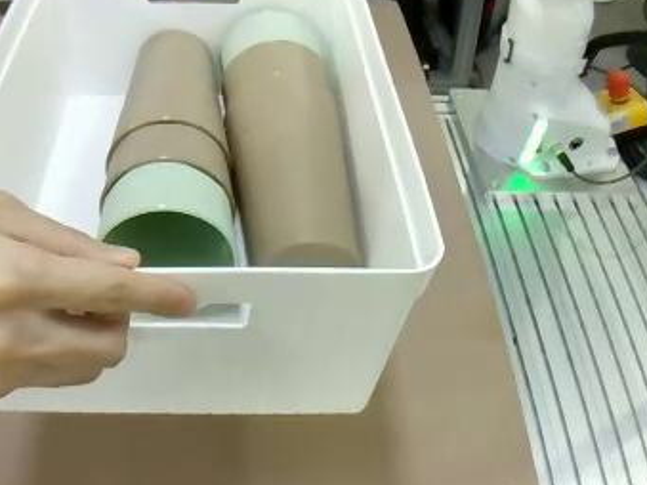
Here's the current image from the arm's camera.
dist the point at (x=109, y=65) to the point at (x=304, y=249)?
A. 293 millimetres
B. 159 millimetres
A.
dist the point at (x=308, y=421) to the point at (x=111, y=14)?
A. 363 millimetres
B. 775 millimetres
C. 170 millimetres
A.
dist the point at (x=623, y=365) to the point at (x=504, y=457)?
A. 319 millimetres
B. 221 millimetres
A.
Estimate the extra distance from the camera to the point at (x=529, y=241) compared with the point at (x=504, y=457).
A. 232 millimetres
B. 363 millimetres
B.
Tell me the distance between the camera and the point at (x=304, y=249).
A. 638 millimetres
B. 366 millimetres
B.
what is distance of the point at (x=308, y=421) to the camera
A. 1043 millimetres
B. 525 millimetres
B.
